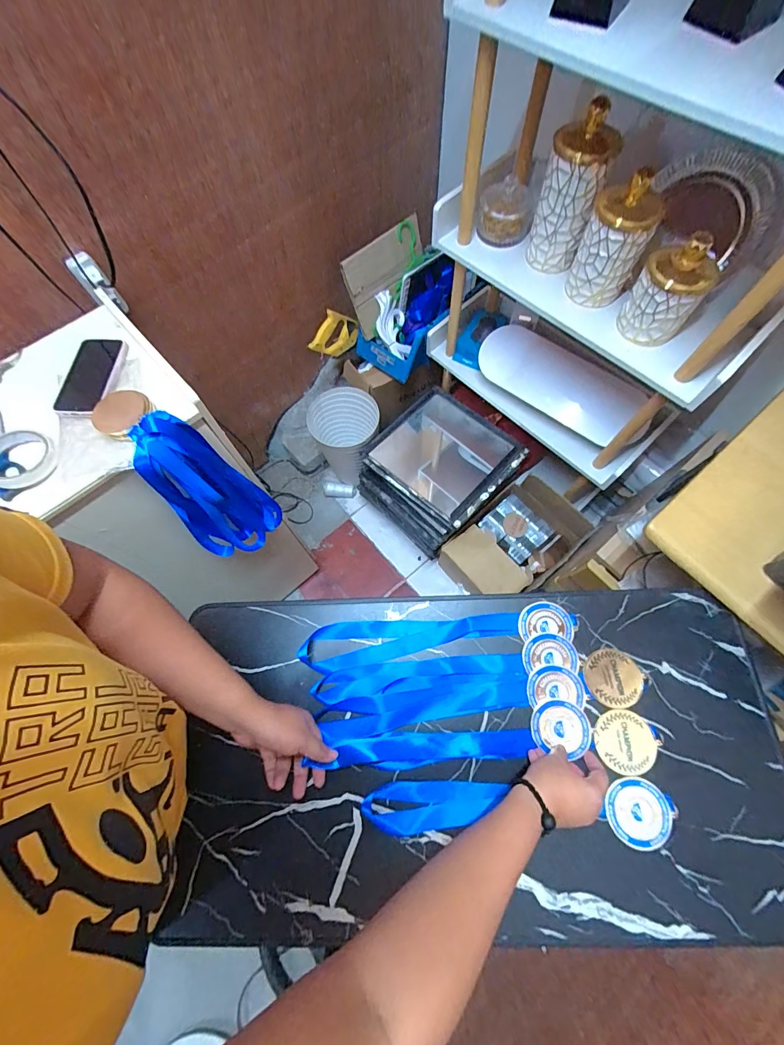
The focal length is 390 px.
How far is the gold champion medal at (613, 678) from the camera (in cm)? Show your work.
Edge pixels: (583, 678), (645, 678)
Physical size ≈ 8.2 cm
Apparent size = 645 - 583 = 62 px
Distance from the camera = focal length * physical size / apparent size = 390 * 8.2 / 62 = 51.6 cm
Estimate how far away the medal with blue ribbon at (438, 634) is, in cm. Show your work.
Edge pixels: (298, 652), (572, 616)
Physical size ≈ 38.9 cm
Apparent size = sqrt((572 - 298)^2 + (652 - 616)^2) = 276 px
Distance from the camera = focal length * physical size / apparent size = 390 * 38.9 / 276 = 55.0 cm
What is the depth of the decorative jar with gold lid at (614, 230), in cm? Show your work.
Edge pixels: (648, 168), (580, 306)
Physical size ≈ 25.8 cm
Apparent size = sqrt((648 - 580)^2 + (306 - 168)^2) = 154 px
Distance from the camera = focal length * physical size / apparent size = 390 * 25.8 / 154 = 65.3 cm
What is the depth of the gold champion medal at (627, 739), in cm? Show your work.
Edge pixels: (593, 743), (661, 743)
Physical size ≈ 8.6 cm
Apparent size = 661 - 593 = 68 px
Distance from the camera = focal length * physical size / apparent size = 390 * 8.6 / 68 = 49.3 cm
